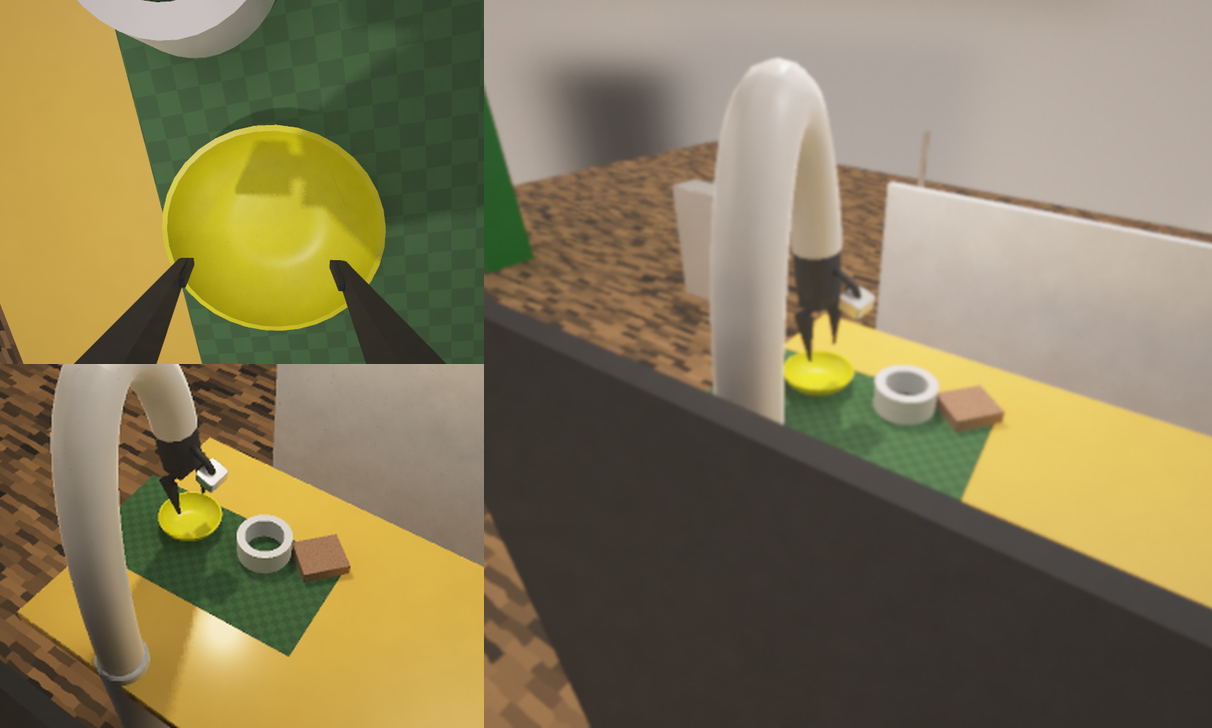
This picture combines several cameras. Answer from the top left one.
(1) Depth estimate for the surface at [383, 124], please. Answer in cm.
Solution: 16.8 cm.
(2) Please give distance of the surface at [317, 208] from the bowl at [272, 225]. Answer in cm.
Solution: 3.2 cm.
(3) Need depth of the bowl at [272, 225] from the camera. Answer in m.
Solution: 0.190 m.
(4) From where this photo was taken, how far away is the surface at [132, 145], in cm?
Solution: 19.3 cm.
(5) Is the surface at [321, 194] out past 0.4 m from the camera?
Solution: No.
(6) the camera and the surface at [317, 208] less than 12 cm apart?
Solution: No.
